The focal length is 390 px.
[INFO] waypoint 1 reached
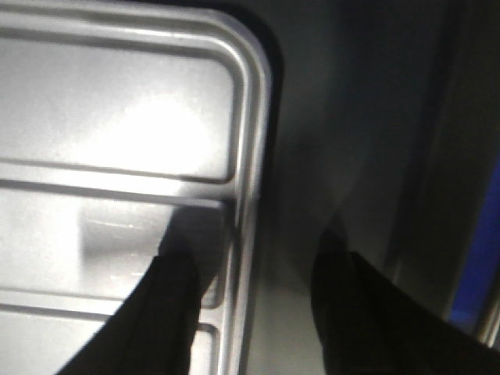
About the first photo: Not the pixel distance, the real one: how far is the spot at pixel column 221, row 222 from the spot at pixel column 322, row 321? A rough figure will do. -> 39 mm
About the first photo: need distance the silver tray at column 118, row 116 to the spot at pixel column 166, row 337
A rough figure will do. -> 59 mm
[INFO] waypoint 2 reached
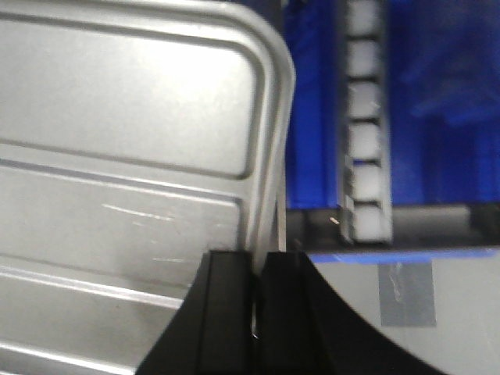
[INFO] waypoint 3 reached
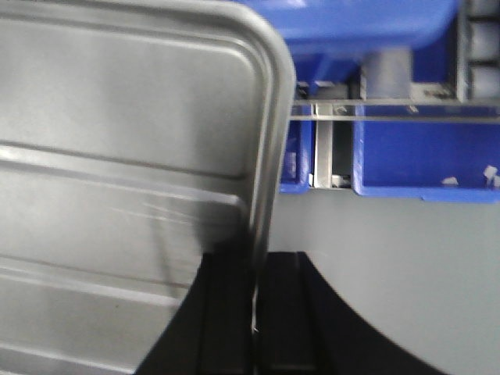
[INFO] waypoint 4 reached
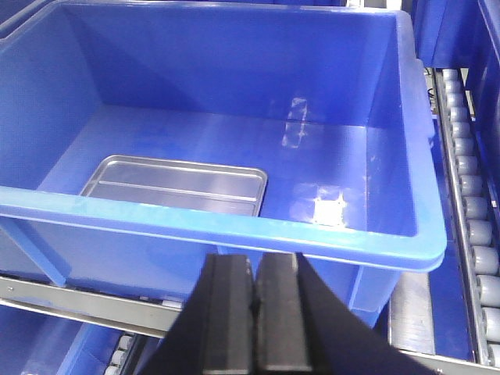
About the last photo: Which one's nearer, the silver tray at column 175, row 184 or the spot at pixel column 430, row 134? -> the spot at pixel column 430, row 134
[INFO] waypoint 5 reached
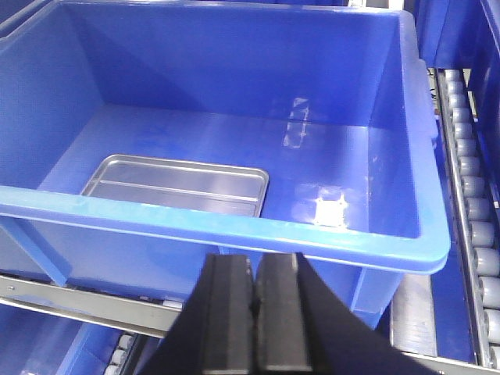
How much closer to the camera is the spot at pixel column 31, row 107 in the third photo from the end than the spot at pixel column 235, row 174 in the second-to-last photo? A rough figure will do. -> 404 mm
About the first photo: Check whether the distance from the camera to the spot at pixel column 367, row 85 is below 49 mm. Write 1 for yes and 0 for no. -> 0
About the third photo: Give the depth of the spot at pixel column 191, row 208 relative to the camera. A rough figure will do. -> 117 mm
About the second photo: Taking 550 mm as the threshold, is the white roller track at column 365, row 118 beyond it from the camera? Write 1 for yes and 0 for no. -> 0
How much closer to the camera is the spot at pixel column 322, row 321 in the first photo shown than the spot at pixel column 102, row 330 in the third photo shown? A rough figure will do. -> 45 mm
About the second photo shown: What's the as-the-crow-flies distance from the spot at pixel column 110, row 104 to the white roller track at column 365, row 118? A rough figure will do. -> 272 mm
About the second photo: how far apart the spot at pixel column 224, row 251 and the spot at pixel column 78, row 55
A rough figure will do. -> 74 mm
